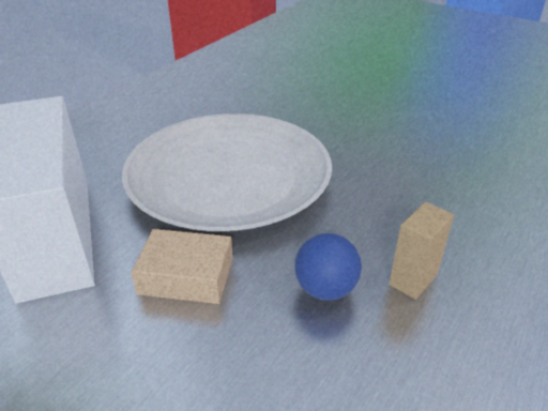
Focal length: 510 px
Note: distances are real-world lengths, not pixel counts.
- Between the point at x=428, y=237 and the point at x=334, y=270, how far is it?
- 5.8 centimeters.
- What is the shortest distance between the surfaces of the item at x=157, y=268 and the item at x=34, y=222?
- 3.0 centimeters.
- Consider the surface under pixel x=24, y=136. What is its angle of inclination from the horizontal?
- 0°.
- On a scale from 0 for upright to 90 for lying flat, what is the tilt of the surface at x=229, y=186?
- 90°.
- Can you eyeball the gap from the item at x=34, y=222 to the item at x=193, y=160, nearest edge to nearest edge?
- 2.9 centimeters.
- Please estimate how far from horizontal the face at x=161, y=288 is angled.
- 90°.
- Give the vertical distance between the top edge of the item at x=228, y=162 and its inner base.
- 1.2 centimeters.
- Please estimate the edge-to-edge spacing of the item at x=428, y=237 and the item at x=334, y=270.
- 2.1 centimeters.
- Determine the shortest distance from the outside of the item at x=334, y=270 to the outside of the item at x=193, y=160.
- 4.0 centimeters.
